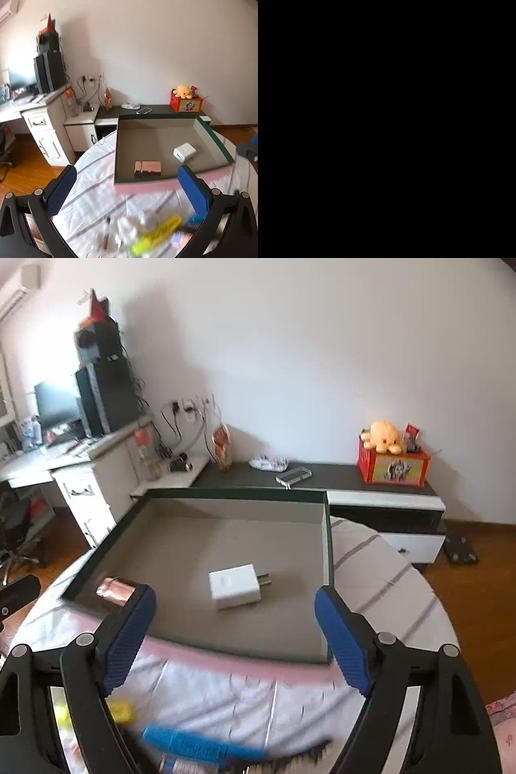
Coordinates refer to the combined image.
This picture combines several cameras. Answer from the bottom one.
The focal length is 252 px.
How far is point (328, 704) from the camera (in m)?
0.163
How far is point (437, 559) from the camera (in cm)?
105.0
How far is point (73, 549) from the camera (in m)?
1.554
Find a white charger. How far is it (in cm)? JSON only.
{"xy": [235, 585], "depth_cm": 25.7}
